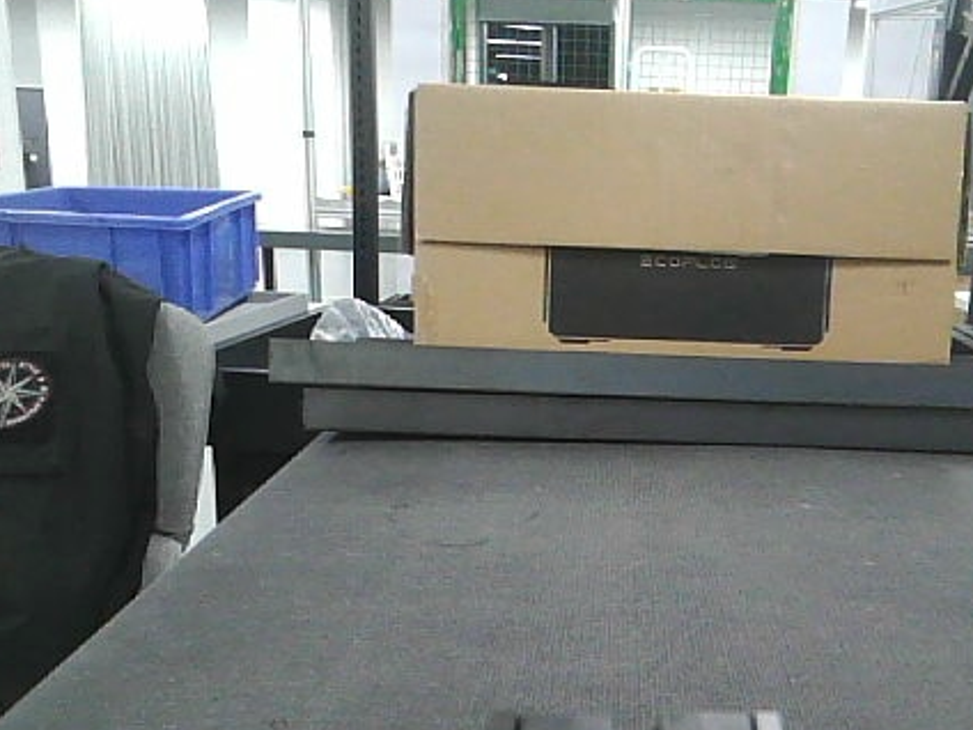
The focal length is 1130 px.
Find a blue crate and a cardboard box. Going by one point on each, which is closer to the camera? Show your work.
Blue crate: at (115, 237), depth ≈ 139.1 cm
Cardboard box: at (687, 219), depth ≈ 92.3 cm
Comparison: 92.3 < 139.1
Closer to the camera: cardboard box
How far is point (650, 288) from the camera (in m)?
0.931
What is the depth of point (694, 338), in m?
0.938
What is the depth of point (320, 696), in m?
0.504
